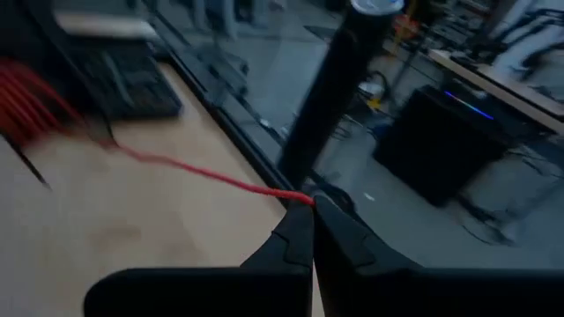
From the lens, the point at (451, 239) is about 1.72 meters away.
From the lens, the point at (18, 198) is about 0.27 meters away.
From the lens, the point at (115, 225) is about 0.29 meters away.
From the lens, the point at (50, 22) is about 0.12 meters away.
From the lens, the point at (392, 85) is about 2.49 meters away.
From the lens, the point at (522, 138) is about 1.84 meters away.
